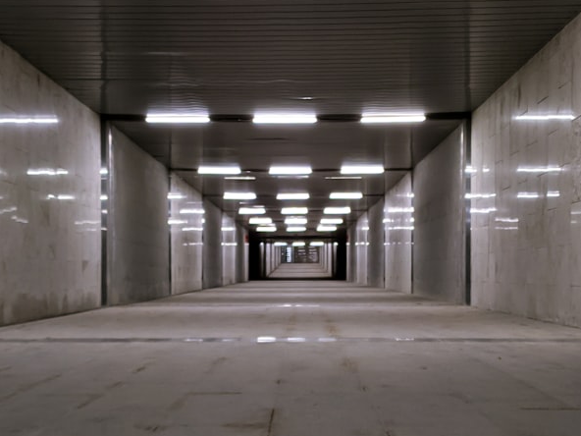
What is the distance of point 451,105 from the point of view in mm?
16681

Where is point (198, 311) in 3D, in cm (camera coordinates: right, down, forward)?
(-202, 206, 1580)

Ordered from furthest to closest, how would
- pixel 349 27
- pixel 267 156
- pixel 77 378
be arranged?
pixel 267 156
pixel 349 27
pixel 77 378

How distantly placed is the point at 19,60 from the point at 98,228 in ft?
18.5

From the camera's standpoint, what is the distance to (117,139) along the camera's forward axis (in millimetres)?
18710

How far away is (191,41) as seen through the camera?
11.6 meters

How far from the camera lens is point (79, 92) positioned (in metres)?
15.1

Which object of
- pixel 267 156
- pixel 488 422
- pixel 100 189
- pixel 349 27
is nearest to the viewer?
pixel 488 422

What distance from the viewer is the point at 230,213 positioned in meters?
43.1

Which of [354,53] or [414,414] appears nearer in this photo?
[414,414]

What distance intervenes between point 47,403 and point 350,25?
24.8ft

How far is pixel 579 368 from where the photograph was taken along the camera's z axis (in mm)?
6792

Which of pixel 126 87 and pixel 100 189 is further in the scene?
pixel 100 189

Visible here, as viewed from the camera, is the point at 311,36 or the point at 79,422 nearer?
the point at 79,422

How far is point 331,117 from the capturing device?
17.4 metres

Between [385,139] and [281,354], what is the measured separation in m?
13.4

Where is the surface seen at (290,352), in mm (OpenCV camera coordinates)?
(-6, 1507, 8107)

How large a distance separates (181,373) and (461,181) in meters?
13.2

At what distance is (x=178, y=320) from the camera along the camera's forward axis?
13090 mm

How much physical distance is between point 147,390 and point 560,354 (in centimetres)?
464

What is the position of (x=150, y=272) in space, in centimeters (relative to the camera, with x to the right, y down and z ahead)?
(-442, 172, 2270)

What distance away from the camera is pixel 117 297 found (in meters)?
18.5

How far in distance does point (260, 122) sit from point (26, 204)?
671 cm
